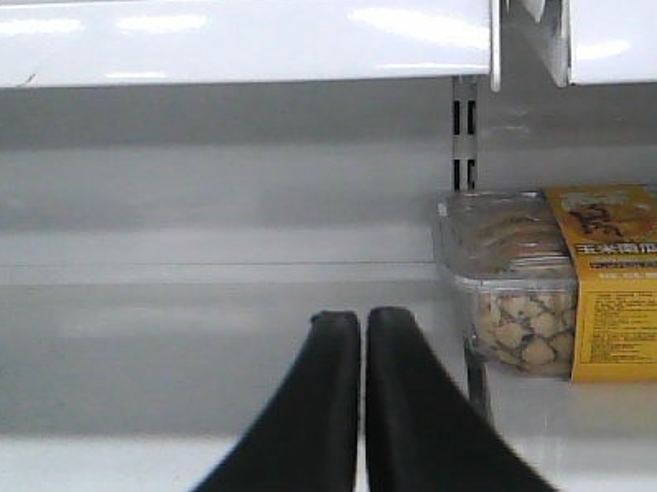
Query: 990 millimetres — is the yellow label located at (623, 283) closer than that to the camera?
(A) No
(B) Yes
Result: B
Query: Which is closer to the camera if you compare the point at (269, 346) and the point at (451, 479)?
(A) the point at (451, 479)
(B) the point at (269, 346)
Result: A
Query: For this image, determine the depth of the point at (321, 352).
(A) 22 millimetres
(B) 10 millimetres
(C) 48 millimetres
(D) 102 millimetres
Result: D
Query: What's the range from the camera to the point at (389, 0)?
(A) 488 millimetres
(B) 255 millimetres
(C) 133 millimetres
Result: B
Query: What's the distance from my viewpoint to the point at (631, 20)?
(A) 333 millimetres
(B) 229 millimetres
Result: B
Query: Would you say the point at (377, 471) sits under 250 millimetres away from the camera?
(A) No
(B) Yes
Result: B
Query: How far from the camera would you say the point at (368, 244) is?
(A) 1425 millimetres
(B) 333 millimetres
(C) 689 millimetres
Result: C
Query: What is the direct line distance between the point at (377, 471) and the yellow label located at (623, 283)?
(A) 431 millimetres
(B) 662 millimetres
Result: A
